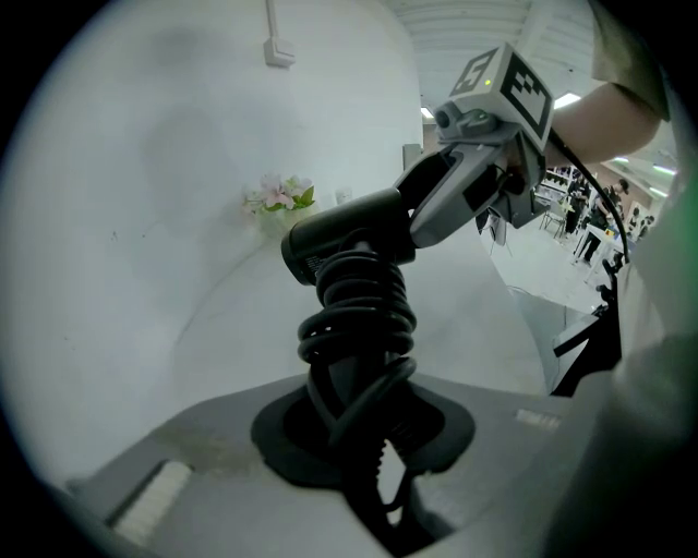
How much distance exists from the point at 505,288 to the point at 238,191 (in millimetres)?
609

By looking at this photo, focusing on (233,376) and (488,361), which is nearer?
(488,361)

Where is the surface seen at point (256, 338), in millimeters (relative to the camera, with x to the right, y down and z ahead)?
(-133, 80, 204)

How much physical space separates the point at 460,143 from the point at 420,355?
20.4 cm

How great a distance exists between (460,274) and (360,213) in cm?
21.1

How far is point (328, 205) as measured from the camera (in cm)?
64.4

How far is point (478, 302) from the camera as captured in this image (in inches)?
7.63

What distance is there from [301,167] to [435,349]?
61.7 cm

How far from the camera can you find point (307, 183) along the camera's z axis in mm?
381

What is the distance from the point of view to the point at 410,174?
15.1 cm

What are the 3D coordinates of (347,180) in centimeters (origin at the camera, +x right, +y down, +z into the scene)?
(-2.4, -46.2, 68.5)

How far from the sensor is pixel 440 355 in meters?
0.153

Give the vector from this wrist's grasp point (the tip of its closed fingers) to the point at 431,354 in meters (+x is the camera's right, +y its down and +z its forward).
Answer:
(0.075, 0.024, 0.046)

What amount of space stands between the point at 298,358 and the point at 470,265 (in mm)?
305

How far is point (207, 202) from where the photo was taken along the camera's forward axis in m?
0.298

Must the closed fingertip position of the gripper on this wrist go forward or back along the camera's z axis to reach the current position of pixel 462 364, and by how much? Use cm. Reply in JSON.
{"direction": "forward", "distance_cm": 3.0}

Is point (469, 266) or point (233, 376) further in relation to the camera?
point (469, 266)

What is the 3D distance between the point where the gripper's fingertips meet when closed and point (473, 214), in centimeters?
11.9

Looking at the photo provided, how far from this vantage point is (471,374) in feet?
0.429

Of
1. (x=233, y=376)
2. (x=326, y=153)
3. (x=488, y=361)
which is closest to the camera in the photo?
(x=488, y=361)

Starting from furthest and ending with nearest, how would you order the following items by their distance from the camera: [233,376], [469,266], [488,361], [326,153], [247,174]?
[326,153]
[247,174]
[469,266]
[233,376]
[488,361]

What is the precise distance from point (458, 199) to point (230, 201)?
486 mm

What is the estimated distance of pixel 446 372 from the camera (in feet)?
0.456

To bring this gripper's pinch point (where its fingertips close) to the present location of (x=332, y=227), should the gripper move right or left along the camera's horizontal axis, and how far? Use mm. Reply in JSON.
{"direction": "left", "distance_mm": 25}

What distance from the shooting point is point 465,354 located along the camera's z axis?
0.147 metres

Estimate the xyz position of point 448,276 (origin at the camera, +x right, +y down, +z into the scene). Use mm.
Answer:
(153, -8, 242)

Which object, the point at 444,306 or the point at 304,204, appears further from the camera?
the point at 304,204
